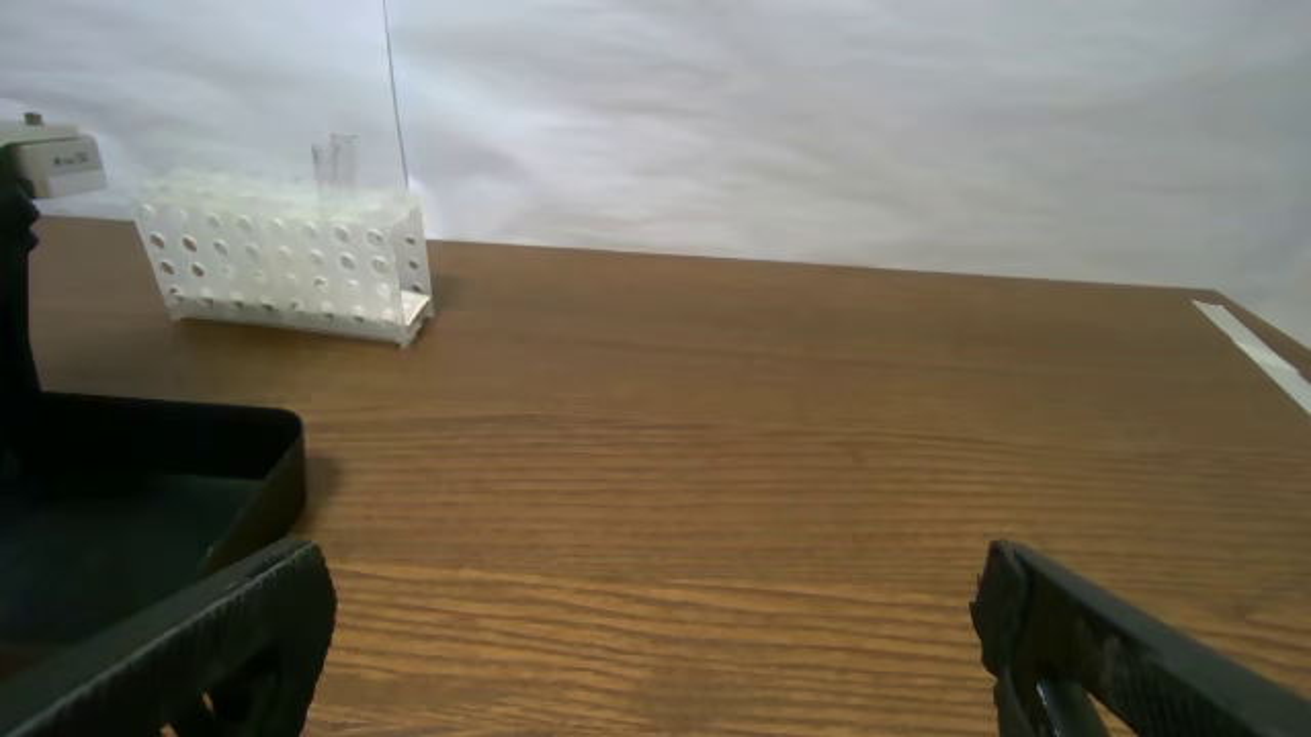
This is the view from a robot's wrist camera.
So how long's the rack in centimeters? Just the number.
18.6

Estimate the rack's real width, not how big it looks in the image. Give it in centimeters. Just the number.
9.8

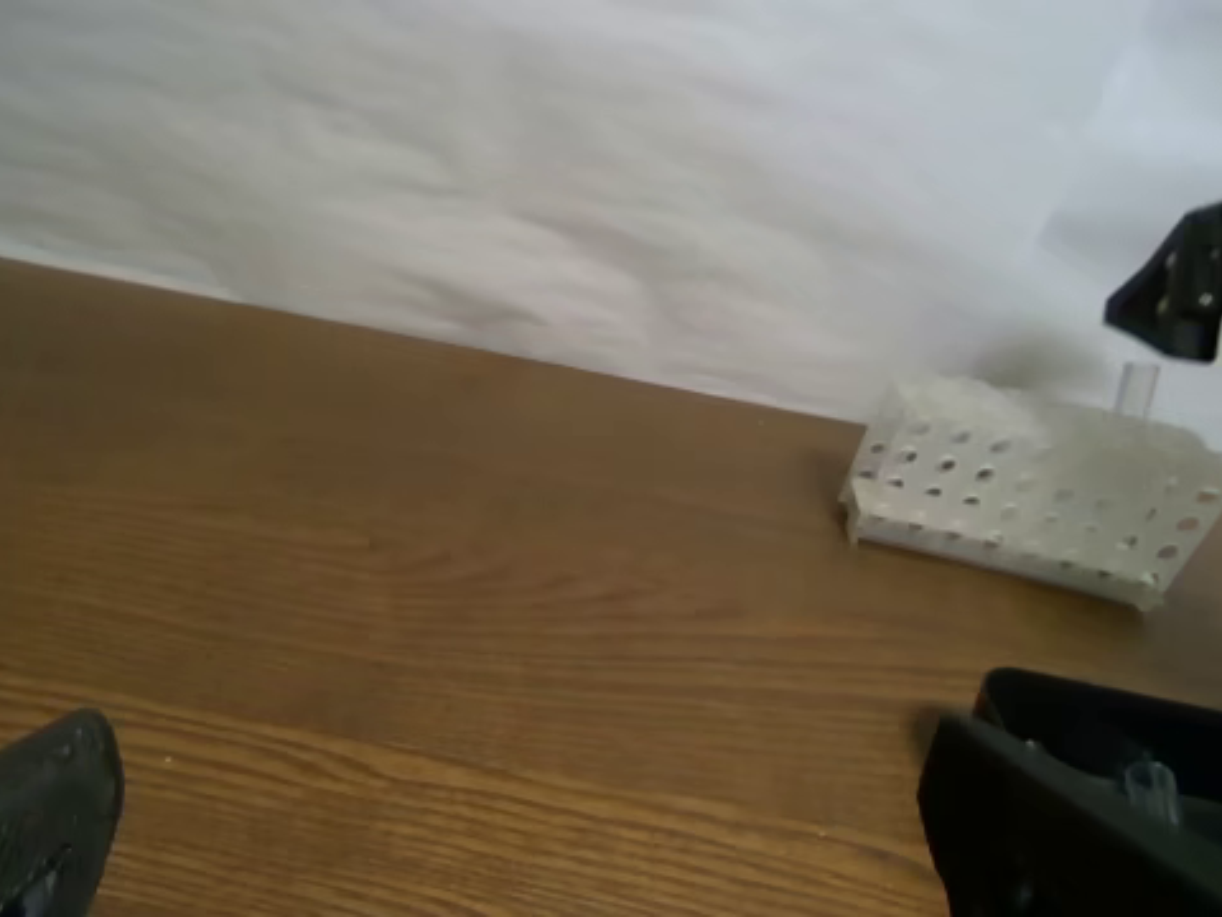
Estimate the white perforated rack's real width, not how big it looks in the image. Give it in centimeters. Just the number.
10.0

